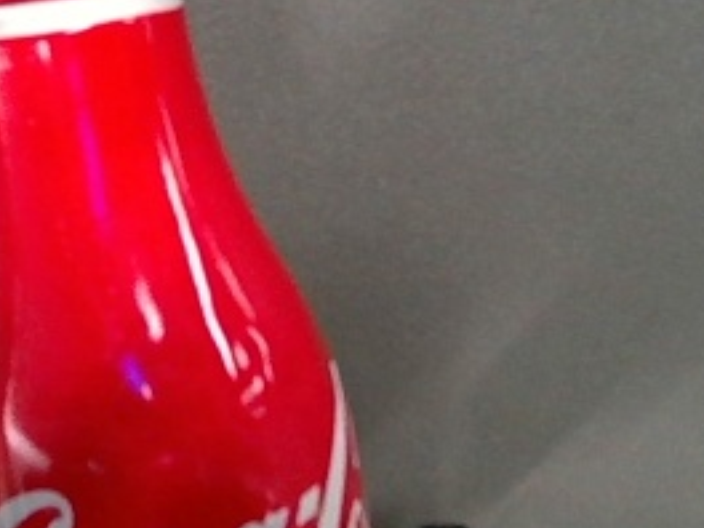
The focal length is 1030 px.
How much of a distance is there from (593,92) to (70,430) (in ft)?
0.312

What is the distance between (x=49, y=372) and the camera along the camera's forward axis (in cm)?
11.6

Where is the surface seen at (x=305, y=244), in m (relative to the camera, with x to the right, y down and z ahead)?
(-0.007, -0.003, 0.158)

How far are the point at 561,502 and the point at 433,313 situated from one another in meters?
0.043

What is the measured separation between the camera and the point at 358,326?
0.164m

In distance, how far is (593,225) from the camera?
0.169 m

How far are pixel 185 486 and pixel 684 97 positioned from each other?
0.100 meters

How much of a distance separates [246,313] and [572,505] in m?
0.085

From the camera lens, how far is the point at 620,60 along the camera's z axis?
16.2 cm

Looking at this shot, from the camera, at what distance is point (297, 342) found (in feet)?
0.422

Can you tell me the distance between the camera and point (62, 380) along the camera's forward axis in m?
0.116

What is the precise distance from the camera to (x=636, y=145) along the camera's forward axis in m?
0.167

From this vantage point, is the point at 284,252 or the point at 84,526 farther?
the point at 284,252

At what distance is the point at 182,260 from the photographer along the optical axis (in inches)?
4.66

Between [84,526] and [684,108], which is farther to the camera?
[684,108]

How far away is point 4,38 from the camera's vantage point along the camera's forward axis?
11.1 cm

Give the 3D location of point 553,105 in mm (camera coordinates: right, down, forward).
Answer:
(31, -25, 161)

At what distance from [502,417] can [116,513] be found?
0.252ft

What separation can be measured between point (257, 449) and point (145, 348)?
0.018 metres

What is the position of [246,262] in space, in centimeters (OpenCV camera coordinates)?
(-1.3, 0.0, 12.5)

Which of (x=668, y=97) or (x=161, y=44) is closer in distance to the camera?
(x=161, y=44)
